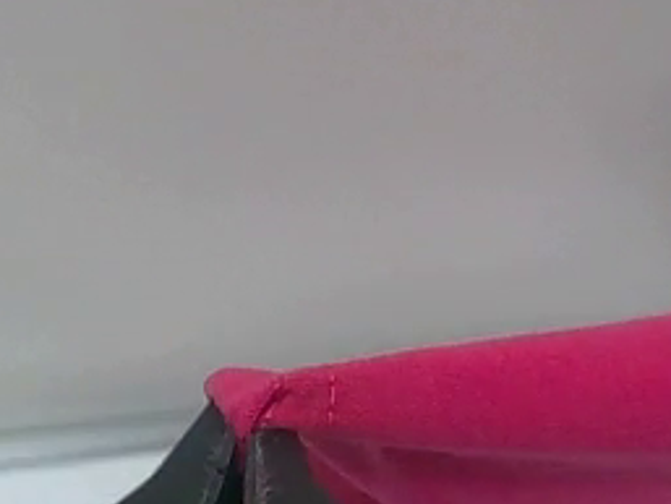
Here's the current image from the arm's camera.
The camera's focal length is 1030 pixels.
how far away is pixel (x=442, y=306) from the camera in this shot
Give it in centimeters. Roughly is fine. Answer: Pixel (x=442, y=306) sits about 74 cm away.
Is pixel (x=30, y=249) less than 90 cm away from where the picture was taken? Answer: Yes.
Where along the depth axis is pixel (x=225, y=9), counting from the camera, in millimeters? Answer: Around 528 mm.
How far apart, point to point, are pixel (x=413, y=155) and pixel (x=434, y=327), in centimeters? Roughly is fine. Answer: Somewhere around 17 cm.
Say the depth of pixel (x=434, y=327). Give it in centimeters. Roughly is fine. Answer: Looks like 76 cm.
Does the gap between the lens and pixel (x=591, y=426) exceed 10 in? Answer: No.
